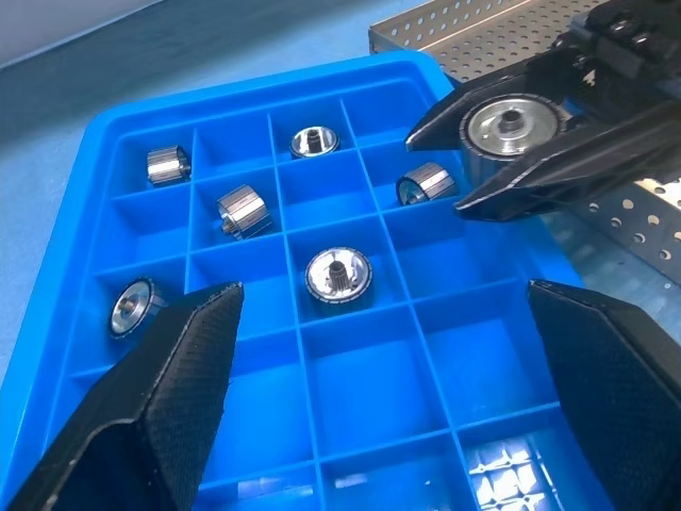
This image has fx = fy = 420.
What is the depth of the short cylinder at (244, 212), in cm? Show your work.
Physical size: about 2.9 cm
Edge pixels: (221, 224), (264, 202)
Size in pixels = sqrt((264 - 221)^2 + (224 - 202)^2) = 48 px
Depth = focal length * physical size / size in pixels = 420 * 2.9 / 48 = 25.4 cm
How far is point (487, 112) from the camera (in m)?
0.160
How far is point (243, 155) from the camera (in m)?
0.295
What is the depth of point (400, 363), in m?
0.201
